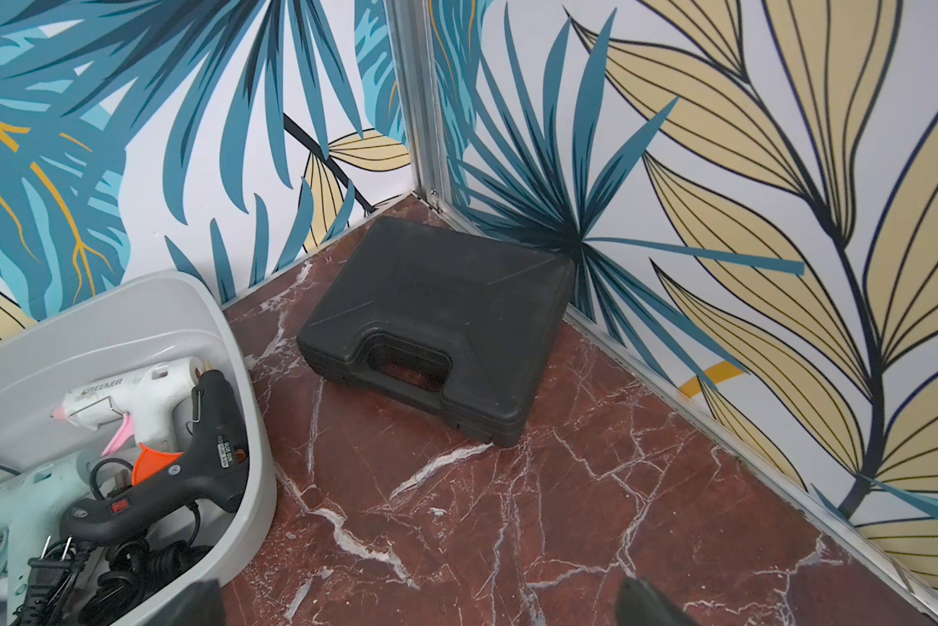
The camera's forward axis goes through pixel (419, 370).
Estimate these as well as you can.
### Can you work out the 3D position of the black glue gun relative to the camera? Please use x right, y down, z forward and give the numbers in centimeters.
(-18.7, 8.9, 37.1)

